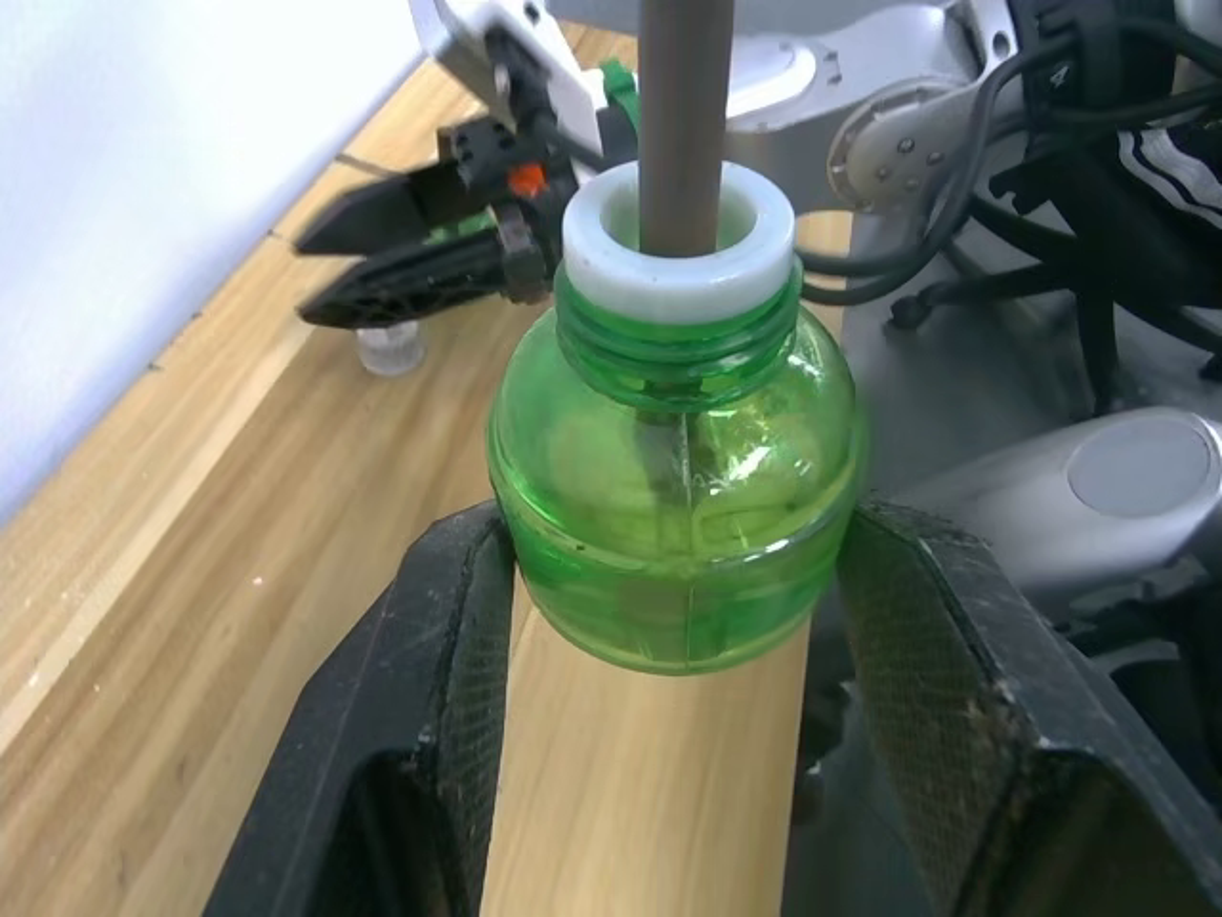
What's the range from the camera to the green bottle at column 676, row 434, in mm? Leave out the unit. 75
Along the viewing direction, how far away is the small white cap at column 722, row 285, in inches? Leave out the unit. 2.6
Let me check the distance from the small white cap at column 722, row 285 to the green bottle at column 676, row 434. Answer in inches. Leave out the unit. 0.6
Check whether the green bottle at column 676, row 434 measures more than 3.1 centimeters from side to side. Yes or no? Yes.
